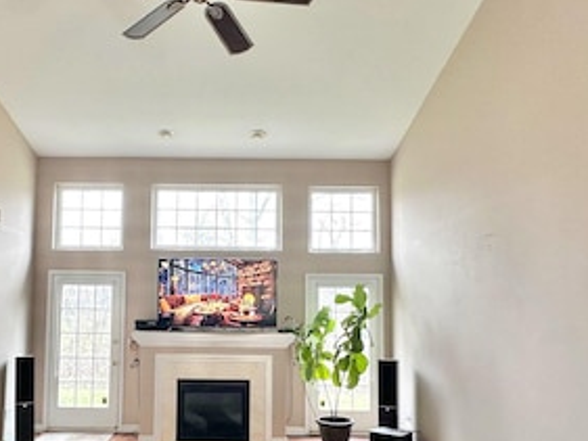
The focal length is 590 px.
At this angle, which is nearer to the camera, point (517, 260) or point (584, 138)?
point (584, 138)

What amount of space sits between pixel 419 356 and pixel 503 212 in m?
2.61

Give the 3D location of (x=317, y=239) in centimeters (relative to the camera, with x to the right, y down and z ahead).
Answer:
(25, 29, 802)

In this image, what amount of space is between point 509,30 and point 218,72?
8.41 feet

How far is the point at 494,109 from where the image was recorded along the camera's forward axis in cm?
475

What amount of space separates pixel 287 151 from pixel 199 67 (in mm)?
2366

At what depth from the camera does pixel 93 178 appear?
25.4 ft

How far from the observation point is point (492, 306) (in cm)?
465

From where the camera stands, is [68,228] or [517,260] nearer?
[517,260]

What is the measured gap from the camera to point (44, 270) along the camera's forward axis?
7407 millimetres

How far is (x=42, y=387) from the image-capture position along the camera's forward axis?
23.3 feet

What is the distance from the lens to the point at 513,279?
4.30 m

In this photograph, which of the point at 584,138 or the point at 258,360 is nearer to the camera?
the point at 584,138

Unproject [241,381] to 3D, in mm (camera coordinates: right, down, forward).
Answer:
(-657, 1931, 6840)

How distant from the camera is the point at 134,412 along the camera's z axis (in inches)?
286

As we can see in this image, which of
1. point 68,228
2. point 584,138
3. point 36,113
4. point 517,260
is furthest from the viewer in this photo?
point 68,228

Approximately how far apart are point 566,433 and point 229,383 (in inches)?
161

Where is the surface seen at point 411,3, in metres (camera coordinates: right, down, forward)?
(0.88, -1.71, 5.01)

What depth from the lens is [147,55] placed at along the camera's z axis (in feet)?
17.8

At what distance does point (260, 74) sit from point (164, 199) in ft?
8.91

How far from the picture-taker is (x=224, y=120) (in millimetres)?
6770

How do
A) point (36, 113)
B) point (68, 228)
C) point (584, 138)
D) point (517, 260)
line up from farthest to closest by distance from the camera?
point (68, 228), point (36, 113), point (517, 260), point (584, 138)

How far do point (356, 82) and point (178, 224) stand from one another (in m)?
3.09
